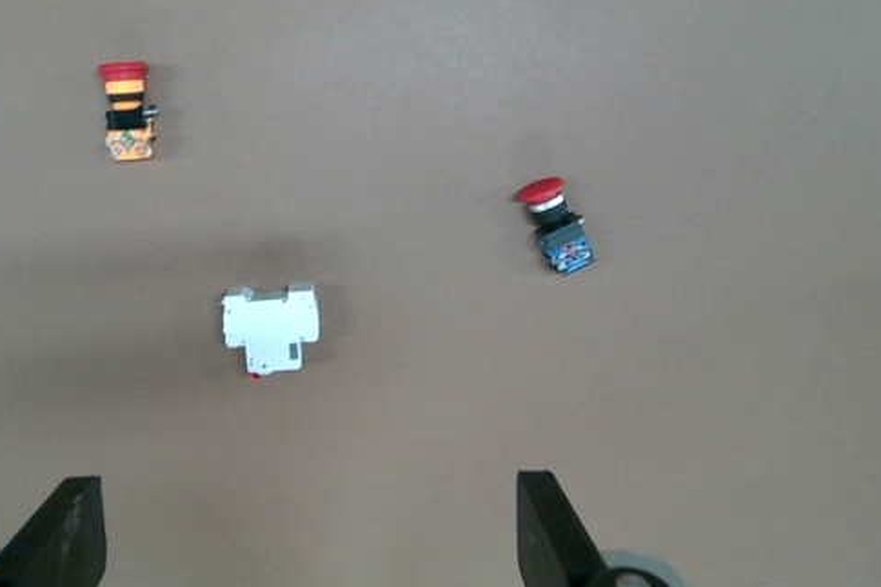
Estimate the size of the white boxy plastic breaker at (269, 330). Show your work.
Real size ≈ 7.8 cm
Edge pixels: (224, 334), (318, 327)
Size in the image = sqrt((318 - 224)^2 + (334 - 327)^2) = 94 px
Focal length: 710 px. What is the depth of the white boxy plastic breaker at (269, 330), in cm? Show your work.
Distance = focal length * real size / size in the image = 710 * 7.8 / 94 = 58.9 cm
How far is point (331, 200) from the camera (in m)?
0.60
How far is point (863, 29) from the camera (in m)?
0.60
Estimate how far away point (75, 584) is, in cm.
13.4
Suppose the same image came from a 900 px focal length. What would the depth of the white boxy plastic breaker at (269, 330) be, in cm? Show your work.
Distance = focal length * real size / size in the image = 900 * 7.8 / 94 = 74.7 cm
